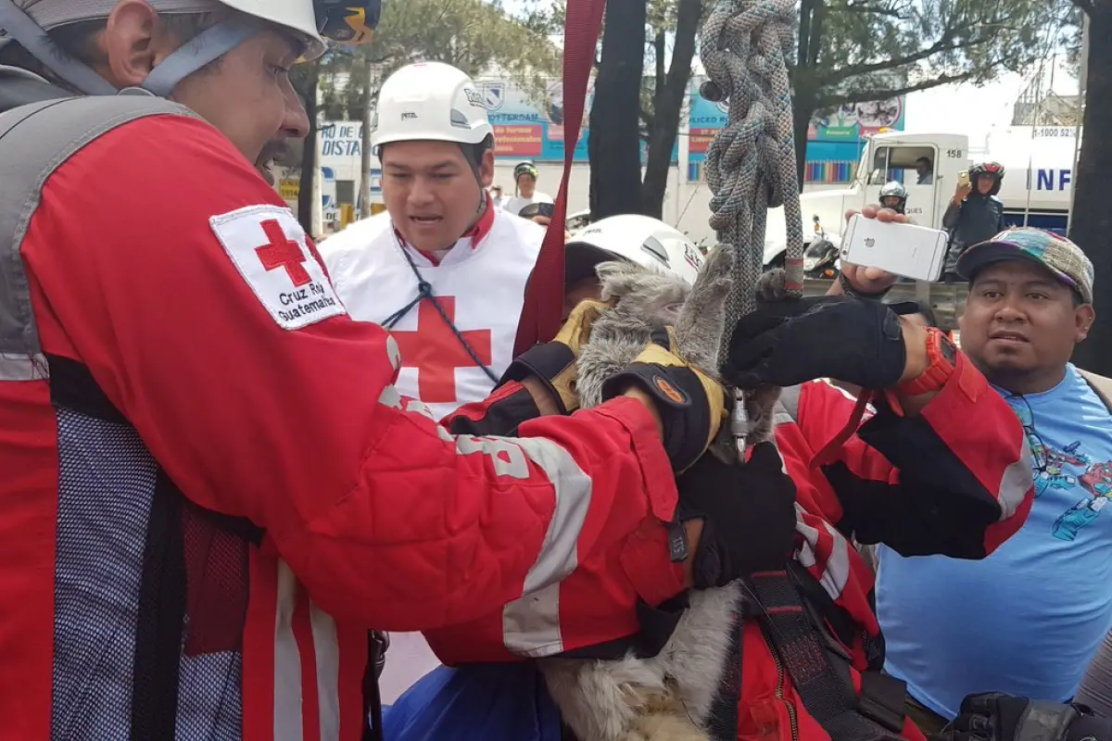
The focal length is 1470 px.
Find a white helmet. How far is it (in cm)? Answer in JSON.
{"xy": [632, 246], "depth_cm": 214.5}
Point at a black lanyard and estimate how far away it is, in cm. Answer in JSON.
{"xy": [439, 309], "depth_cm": 267.3}
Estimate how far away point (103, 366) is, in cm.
142.1
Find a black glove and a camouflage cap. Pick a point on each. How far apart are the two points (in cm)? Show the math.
Black glove: pixel (817, 344), depth ≈ 168.2 cm
Camouflage cap: pixel (1035, 254), depth ≈ 243.1 cm
Difference in the image plane ≈ 52.1 cm
Depth difference = 243.1 - 168.2 = 74.9 cm
Straight-line distance = √(difference in the image plane² + depth difference²) = √(52.1² + 74.9²) = 91.2 cm
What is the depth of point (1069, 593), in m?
2.327
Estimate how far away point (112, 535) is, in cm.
145.9
